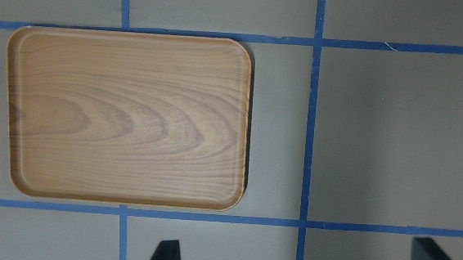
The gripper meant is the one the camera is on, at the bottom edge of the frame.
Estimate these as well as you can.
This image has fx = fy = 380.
Taken left-right from the claw, the tray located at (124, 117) is located 7.8 inches left.
The tray lies ahead of the gripper tips, along the gripper axis, by 13.3 inches.
Relative to where the jaws point in the wrist view, the tray is 0.5 inches up.
